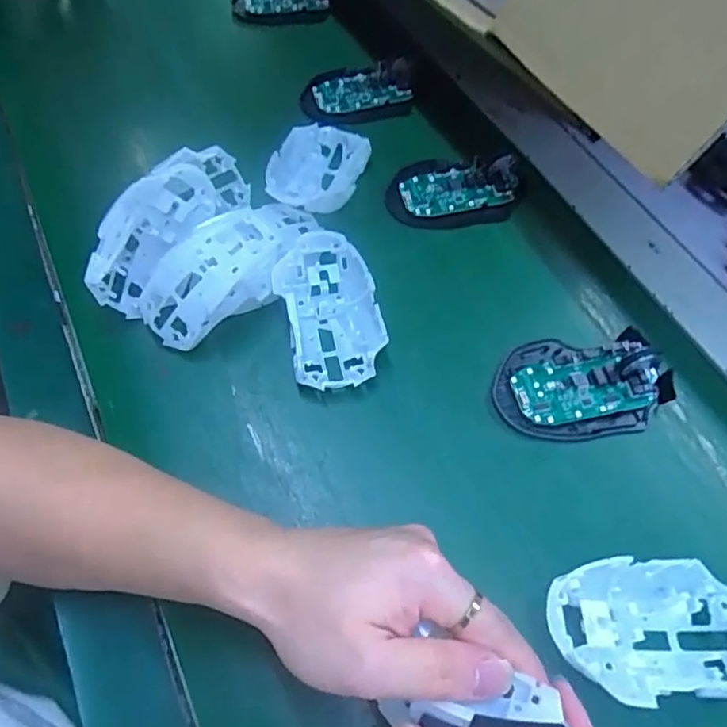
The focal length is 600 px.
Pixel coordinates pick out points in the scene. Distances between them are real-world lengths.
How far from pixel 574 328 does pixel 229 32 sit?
1.792ft

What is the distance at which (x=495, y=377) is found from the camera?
420 millimetres

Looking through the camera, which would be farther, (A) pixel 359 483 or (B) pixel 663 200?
(B) pixel 663 200

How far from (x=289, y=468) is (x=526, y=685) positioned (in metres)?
0.187

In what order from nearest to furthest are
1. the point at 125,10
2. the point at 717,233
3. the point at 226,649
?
the point at 226,649 < the point at 717,233 < the point at 125,10

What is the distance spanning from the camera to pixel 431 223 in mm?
488

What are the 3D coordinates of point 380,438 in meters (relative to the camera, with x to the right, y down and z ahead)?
(0.011, 0.050, 0.401)

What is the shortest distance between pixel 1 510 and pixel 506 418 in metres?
0.304

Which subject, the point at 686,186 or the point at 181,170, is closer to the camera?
the point at 181,170

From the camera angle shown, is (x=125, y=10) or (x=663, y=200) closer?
(x=663, y=200)

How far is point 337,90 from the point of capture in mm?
551

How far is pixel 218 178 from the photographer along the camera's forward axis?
44.8cm

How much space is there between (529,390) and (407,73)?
322mm

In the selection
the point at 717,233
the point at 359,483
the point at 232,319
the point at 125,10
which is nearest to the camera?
the point at 359,483

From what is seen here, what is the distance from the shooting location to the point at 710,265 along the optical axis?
474 millimetres

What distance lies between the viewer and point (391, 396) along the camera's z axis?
419 mm

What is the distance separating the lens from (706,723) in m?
0.326

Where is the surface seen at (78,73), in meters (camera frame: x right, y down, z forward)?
(-0.361, -0.367, 0.735)

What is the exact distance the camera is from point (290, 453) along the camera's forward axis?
394 mm

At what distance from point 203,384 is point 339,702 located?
8.51 inches

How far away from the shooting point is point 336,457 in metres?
0.394

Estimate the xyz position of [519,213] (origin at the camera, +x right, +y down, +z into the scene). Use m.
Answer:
(0.127, -0.122, 0.495)

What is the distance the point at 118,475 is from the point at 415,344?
0.744 ft
